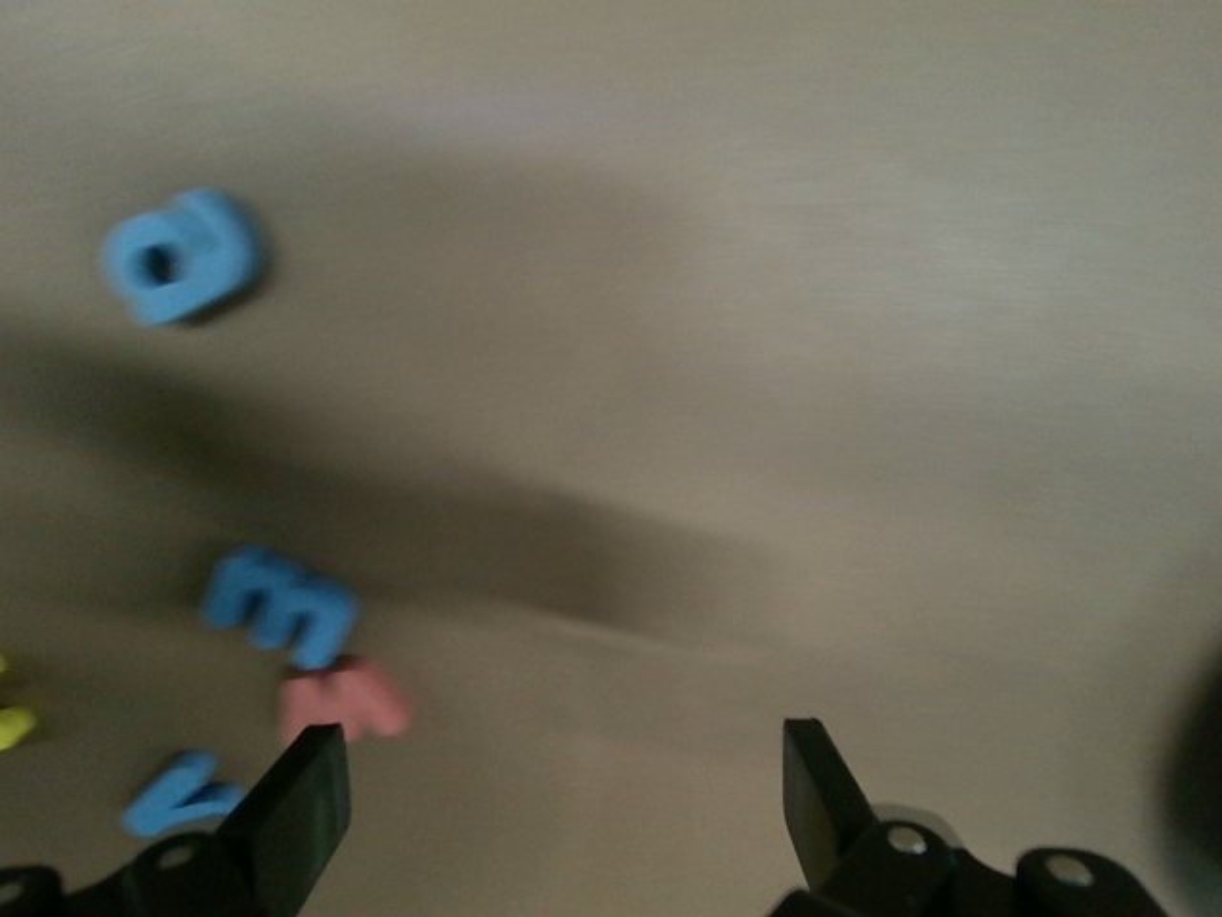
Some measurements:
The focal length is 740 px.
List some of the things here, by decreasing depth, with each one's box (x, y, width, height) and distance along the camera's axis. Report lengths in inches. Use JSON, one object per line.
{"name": "red letter", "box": [281, 657, 131, 88], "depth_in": 8.3}
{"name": "blue letter", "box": [103, 189, 160, 136], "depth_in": 7.1}

